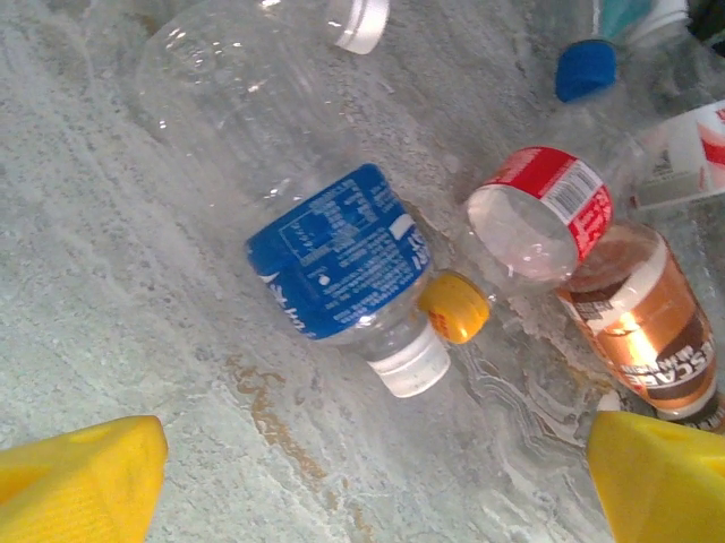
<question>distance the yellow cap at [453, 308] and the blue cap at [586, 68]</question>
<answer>15.7 centimetres.</answer>
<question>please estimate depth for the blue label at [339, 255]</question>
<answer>15.3 centimetres.</answer>
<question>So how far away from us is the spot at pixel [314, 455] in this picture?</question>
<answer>20.6 centimetres.</answer>
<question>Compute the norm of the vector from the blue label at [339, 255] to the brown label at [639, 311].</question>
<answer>15.2 centimetres.</answer>
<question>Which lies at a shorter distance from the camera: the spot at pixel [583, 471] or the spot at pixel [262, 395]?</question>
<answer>The spot at pixel [262, 395].</answer>
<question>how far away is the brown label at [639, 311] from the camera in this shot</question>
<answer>21.0 centimetres.</answer>
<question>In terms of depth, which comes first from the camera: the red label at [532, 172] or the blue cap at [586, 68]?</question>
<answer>The red label.</answer>
